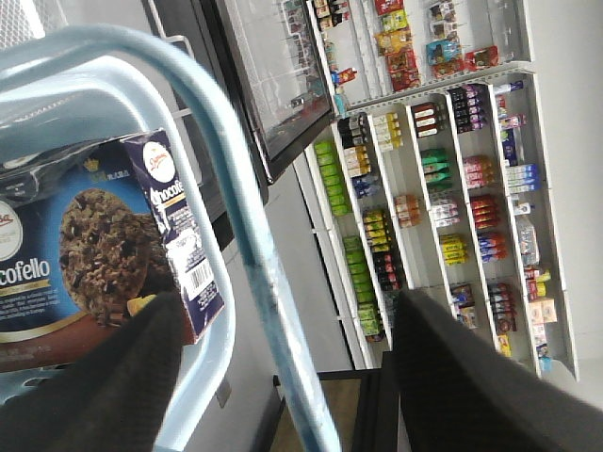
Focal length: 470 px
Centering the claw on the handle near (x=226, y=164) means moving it 17 millimetres to the left and 37 millimetres up.
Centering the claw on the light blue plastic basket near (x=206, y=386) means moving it 48 millimetres to the left and 131 millimetres down.
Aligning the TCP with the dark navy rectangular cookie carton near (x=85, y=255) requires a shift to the left.
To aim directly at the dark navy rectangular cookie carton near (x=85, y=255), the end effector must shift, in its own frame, down.
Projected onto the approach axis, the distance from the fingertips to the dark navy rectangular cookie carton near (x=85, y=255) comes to 136 millimetres.
